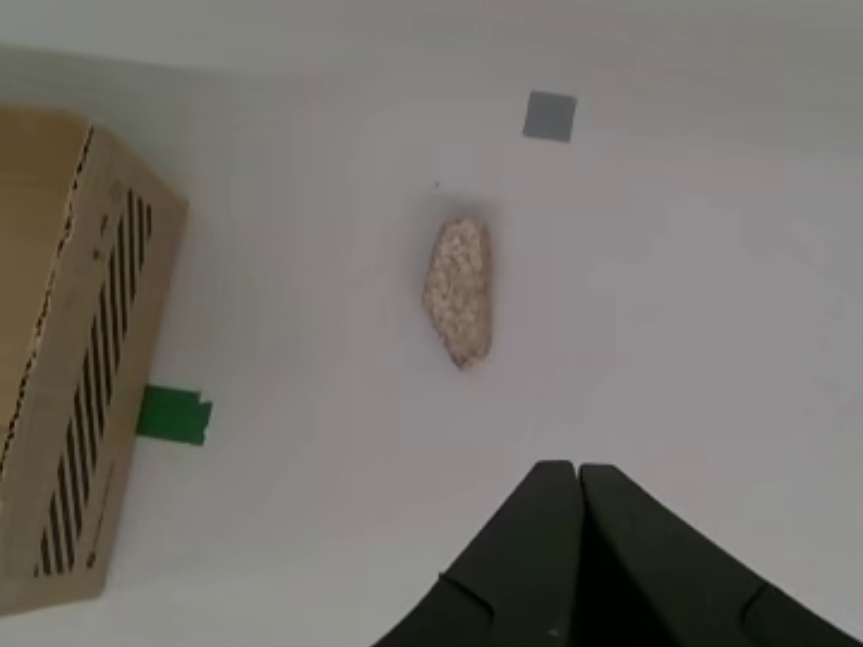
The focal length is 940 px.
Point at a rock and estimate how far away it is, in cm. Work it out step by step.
Pixel: (459, 291)
Opposite edges: (455, 365), (461, 212)
Size in the image = √((461 - 455)² + (365 - 212)²) = 153 px
Actual size ≈ 7.4 cm
Distance = focal length × actual size / size in the image = 940 × 7.4 / 153 = 45.5 cm
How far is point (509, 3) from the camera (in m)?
0.51
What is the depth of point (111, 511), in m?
0.44
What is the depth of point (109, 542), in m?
0.45
